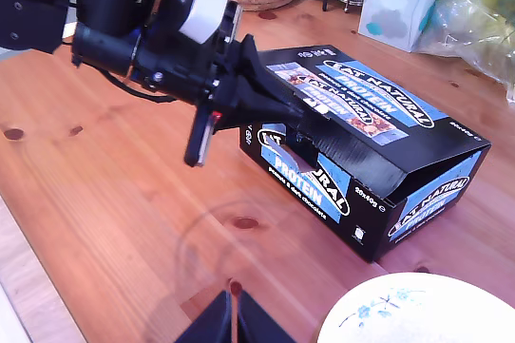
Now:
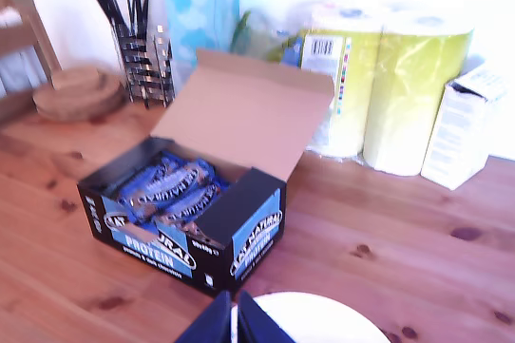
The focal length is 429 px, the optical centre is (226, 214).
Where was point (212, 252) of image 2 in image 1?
[377, 206]
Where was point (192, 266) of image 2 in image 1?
[343, 212]
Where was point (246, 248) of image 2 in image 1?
[415, 211]
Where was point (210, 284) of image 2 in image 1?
[358, 237]
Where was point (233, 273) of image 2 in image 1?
[390, 234]
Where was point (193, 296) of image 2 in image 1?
[332, 243]
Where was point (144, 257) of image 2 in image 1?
[290, 184]
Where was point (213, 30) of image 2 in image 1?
out of view
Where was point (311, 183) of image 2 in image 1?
[510, 149]
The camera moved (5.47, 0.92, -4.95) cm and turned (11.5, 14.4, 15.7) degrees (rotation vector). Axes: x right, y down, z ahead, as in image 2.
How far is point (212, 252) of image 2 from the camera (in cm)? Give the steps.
Match in image 1: (377, 206)
Lens distortion: small
With the camera's turn undone = (377, 206) rotated by (-11.5, -14.4, -15.7) degrees = (269, 266)
Parallax in x = 269 - 212 = 57 px
Pixels from centre = 269 - 226 = 43 px
Depth = (focal length * move right - pixels from centre * move ahead) / parallax = (429 * 5.47 - 43 * (-4.95)) / 57 = (2346.63 - (-212.85)) / 57 = 2559.48 / 57 = 44.9 cm
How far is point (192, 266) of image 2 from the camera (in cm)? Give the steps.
Match in image 1: (343, 212)
Lens distortion: small
With the camera's turn undone = (343, 212) rotated by (-11.5, -14.4, -15.7) degrees = (241, 280)
Parallax in x = 241 - 192 = 49 px
Pixels from centre = 241 - 226 = 15 px
Depth = (focal length * move right - pixels from centre * move ahead) / parallax = (429 * 5.47 - 15 * (-4.95)) / 49 = (2346.63 - (-74.25)) / 49 = 2420.88 / 49 = 49.4 cm
